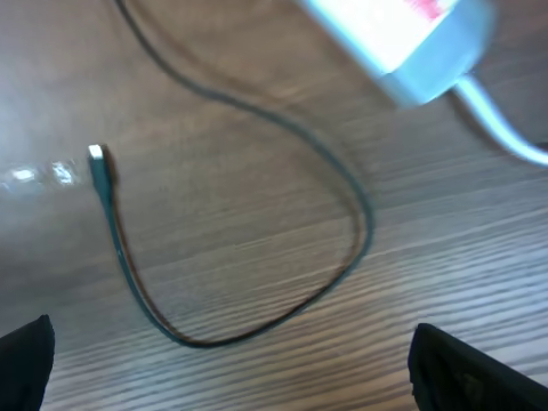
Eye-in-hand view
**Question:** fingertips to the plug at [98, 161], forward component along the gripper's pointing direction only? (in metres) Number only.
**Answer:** 0.159

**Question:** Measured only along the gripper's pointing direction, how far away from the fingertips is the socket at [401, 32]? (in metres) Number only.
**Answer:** 0.153

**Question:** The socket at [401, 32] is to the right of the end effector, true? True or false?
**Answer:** True

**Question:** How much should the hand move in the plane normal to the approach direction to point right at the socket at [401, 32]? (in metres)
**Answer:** 0.093 to the right and 0.073 up

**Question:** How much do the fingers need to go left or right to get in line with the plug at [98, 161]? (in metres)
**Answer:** 0.088 to the left

